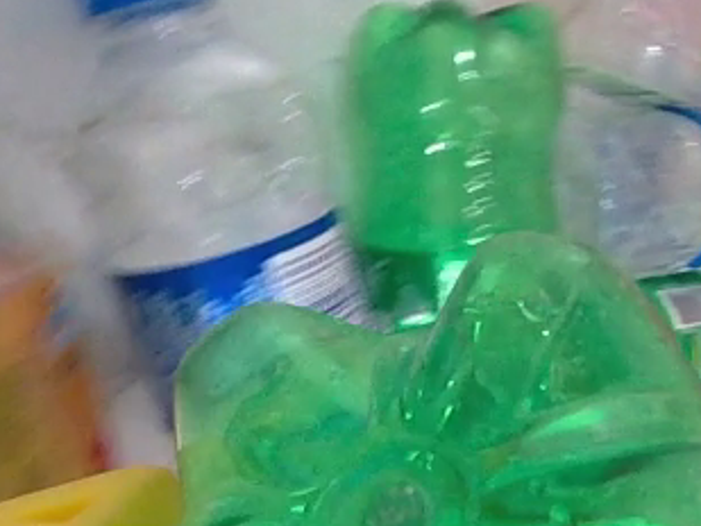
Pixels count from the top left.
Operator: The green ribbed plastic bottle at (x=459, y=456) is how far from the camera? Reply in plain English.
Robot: I'd estimate 7.8 centimeters.
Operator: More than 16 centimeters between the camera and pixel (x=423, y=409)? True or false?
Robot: False.
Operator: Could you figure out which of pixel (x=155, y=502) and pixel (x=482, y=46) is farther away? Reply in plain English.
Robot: Pixel (x=482, y=46).
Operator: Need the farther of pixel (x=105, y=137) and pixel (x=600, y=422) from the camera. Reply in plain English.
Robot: It's pixel (x=105, y=137).
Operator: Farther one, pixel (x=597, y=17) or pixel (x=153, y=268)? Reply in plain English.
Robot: I think pixel (x=597, y=17).
